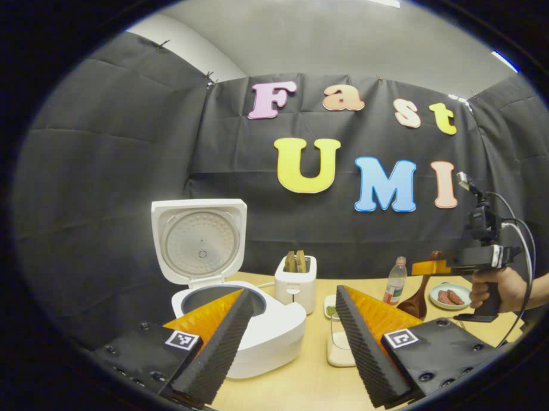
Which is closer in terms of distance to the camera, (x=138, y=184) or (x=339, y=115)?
(x=138, y=184)

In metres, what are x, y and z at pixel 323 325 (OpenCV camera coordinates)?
(0.152, 0.455, 0.494)

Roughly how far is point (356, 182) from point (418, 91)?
3.146ft

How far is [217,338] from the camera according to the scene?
7.3 cm

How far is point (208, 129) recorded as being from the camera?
1.078 metres

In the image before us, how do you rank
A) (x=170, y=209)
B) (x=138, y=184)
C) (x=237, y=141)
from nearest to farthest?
(x=170, y=209) → (x=138, y=184) → (x=237, y=141)

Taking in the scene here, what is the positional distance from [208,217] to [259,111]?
0.888 metres

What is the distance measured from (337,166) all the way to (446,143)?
0.799 m

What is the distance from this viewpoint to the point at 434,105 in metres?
0.763

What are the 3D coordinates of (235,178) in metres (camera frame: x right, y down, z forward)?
(-0.220, -0.170, 1.040)

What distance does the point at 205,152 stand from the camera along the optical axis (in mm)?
1072

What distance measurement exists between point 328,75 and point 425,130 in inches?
29.55

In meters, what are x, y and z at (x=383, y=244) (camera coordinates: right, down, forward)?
(0.592, 0.240, 0.893)

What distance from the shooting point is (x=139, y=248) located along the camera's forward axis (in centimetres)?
75.6

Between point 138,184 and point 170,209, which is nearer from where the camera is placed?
point 170,209

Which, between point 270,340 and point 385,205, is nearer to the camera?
point 270,340

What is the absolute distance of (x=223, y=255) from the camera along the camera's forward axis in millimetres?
539

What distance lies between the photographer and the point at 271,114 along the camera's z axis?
1.018 m

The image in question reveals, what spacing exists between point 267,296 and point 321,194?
65.8cm

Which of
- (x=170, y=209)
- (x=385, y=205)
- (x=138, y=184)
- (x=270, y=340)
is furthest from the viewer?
(x=385, y=205)

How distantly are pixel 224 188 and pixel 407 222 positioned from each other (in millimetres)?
1058

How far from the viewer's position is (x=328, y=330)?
465 mm

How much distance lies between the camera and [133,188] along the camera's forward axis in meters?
0.744
